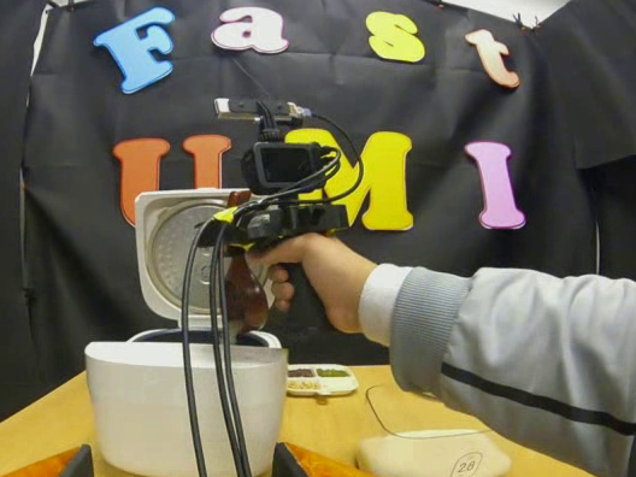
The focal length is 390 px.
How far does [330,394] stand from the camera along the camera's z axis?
667mm

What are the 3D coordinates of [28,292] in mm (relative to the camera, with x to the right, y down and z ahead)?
(-770, 151, 811)

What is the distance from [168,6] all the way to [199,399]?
4.052 feet

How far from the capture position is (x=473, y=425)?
520 mm

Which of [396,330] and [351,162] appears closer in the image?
[396,330]

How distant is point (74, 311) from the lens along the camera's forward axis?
0.84 metres

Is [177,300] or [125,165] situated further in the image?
[125,165]

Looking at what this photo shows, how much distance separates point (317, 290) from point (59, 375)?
89.7cm

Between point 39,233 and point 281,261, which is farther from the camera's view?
point 39,233

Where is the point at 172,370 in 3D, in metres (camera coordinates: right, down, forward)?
(-0.126, 0.135, 0.308)

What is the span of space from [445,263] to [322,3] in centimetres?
95.0

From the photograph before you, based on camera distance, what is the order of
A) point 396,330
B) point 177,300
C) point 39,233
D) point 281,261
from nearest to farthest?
point 396,330
point 281,261
point 177,300
point 39,233

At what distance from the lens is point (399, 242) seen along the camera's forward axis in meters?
1.01

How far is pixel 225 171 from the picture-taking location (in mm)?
953

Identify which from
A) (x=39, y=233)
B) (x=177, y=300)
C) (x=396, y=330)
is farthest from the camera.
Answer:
(x=39, y=233)

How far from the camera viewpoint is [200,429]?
0.32m

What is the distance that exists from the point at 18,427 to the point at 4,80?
0.98m

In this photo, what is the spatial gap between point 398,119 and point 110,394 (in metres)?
1.00

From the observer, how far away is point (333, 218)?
1.301 ft

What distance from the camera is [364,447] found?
0.42 meters

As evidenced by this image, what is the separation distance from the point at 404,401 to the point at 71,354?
846 millimetres

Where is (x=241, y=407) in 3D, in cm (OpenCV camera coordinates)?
(-6.5, 18.2, 32.8)

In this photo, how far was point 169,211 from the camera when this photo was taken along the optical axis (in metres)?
0.56
